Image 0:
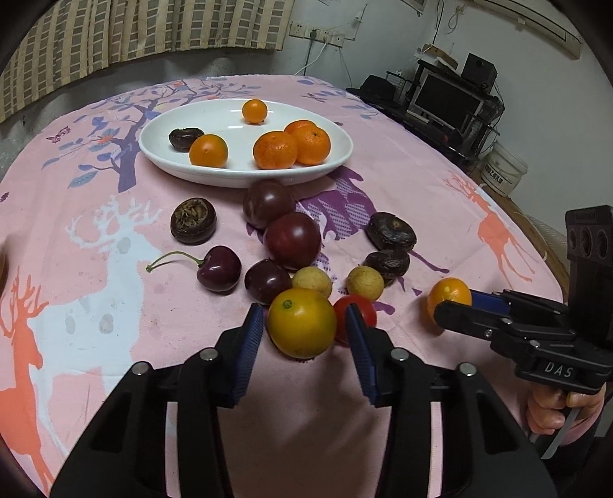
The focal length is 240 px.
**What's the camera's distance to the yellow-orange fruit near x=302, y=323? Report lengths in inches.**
Depth: 4.2 inches.

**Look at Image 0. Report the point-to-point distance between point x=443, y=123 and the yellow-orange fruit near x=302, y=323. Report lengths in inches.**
Estimated: 62.2 inches.

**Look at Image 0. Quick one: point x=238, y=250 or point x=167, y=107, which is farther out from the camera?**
I'd go with point x=167, y=107.

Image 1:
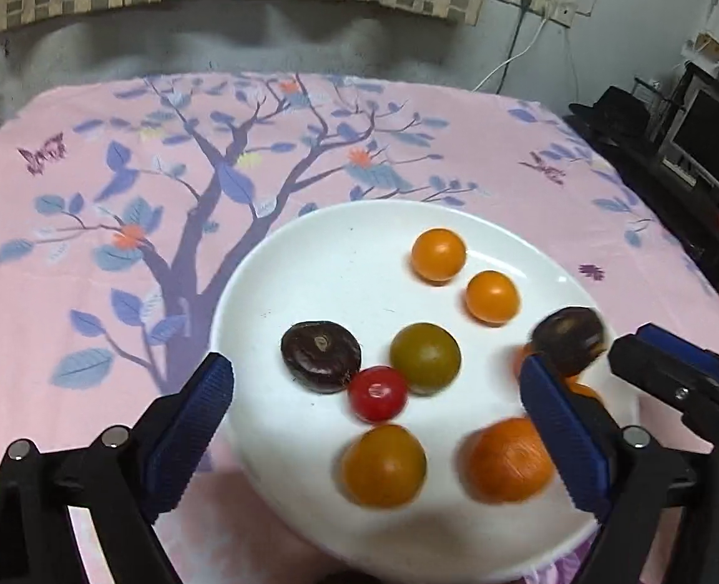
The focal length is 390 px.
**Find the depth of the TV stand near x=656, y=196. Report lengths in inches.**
The camera is 33.0 inches from the TV stand near x=656, y=196.

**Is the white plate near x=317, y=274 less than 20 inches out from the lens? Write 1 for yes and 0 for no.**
1

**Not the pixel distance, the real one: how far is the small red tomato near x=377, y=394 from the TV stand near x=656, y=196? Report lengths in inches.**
I'd say 44.0 inches.

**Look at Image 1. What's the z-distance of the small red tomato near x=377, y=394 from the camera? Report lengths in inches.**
The depth is 6.9 inches.

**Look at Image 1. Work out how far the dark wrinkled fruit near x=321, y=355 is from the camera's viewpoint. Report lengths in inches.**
Depth: 7.5 inches.

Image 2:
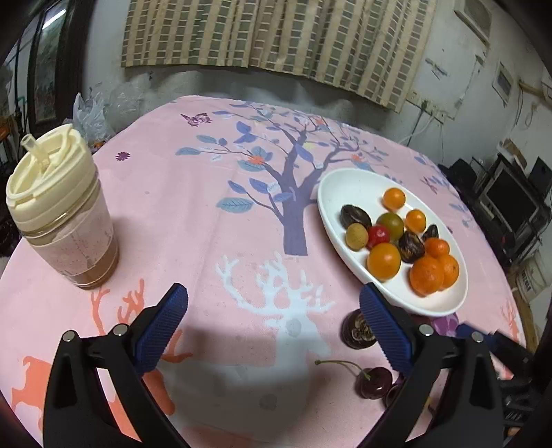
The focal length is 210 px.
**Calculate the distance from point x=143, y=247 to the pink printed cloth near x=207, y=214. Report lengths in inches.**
approx 3.1 inches

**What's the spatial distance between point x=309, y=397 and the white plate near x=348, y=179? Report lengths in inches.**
Looks like 11.4 inches.

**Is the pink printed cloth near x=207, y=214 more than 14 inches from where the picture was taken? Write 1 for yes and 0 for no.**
0

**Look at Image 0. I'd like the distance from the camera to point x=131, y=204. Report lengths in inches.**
Point x=131, y=204 sits about 6.7 inches away.

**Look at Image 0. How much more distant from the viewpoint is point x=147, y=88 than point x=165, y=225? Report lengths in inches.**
Point x=147, y=88 is farther by 9.1 inches.

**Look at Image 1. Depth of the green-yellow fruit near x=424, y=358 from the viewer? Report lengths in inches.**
Its depth is about 7.4 inches.

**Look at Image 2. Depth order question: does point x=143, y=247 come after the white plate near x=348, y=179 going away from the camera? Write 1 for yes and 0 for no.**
0

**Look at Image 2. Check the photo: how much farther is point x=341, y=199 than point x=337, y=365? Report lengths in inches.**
Estimated 5.6 inches.

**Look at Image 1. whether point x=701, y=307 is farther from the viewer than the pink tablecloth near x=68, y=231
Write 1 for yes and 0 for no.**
1

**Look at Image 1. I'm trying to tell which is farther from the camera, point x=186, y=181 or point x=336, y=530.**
That would be point x=186, y=181.

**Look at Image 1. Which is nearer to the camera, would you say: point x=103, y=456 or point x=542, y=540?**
Pretty sure it's point x=103, y=456.

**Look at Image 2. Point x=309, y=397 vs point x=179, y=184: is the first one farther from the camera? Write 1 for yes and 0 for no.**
0

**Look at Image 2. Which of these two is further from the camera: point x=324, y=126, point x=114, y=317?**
Point x=324, y=126 is further away.

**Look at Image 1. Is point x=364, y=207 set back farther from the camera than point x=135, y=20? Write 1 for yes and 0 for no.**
0

